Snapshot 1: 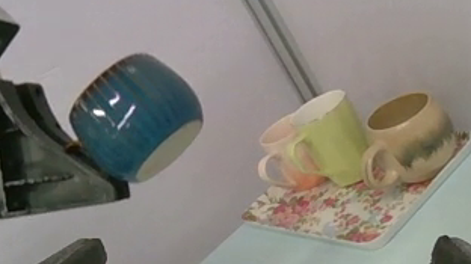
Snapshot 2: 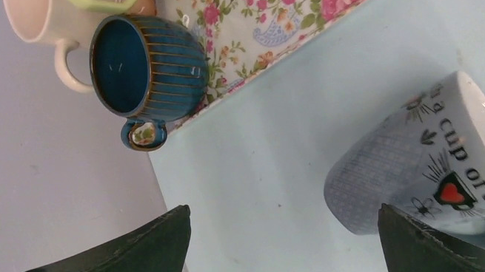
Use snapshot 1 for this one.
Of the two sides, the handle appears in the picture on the right.
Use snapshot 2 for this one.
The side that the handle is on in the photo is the left.
